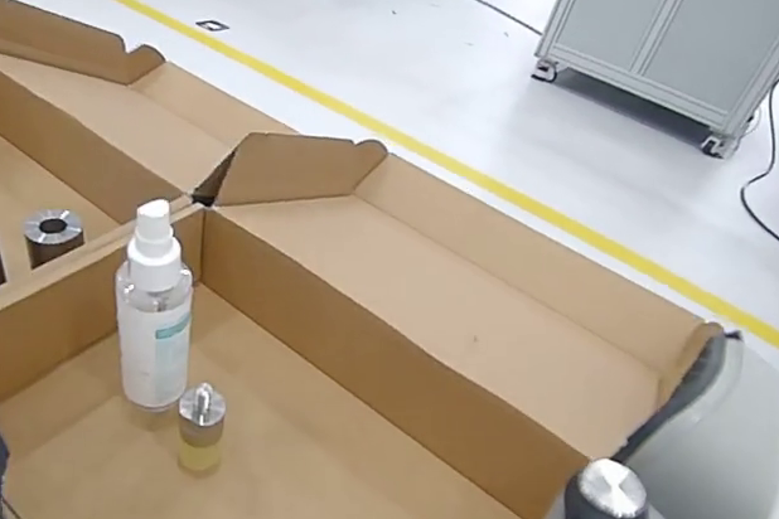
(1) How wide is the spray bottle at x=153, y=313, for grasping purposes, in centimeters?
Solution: about 3.9 cm
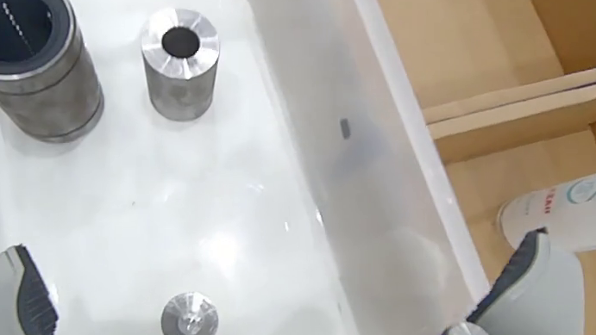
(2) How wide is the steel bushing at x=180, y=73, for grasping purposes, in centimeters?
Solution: about 3.4 cm
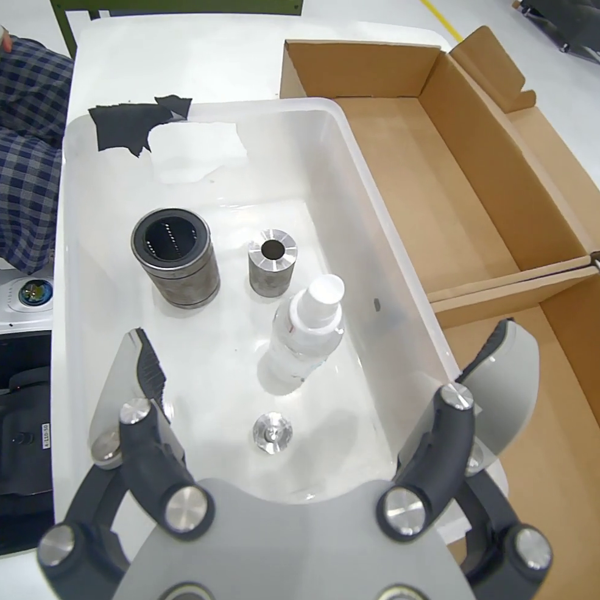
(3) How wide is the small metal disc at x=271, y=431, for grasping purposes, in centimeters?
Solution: about 3.1 cm
